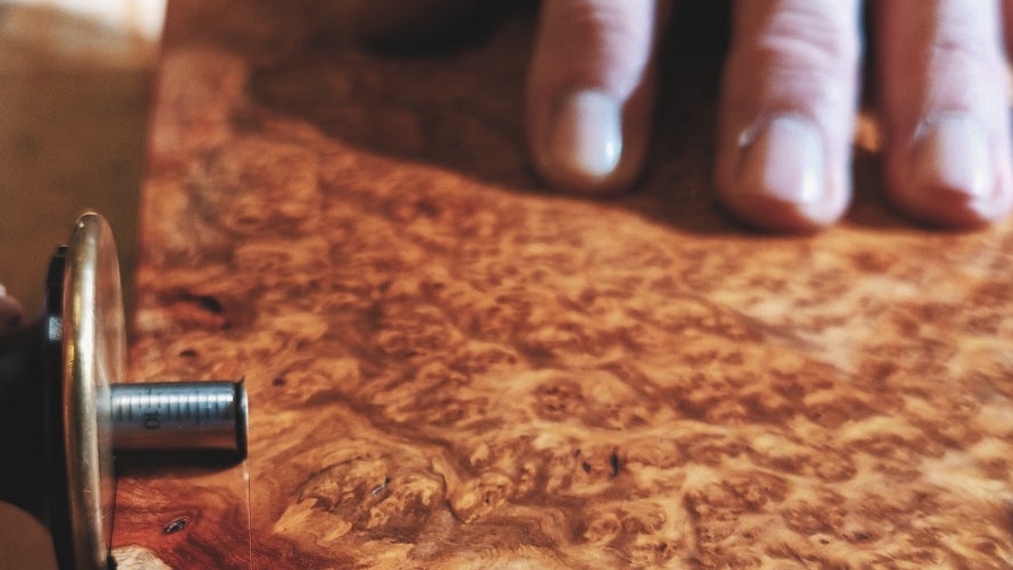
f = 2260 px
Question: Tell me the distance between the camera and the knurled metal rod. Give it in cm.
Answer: The depth is 26.2 cm.

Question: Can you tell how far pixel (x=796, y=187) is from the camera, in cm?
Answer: Looks like 34.5 cm.

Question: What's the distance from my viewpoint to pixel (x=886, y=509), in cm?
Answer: About 27.8 cm from the camera.

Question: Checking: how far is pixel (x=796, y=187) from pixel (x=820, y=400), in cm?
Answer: They're about 5.5 cm apart.

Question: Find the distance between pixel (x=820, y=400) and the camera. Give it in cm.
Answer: The camera is 30.1 cm from pixel (x=820, y=400).

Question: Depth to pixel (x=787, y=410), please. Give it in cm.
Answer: Roughly 29.8 cm from the viewpoint.

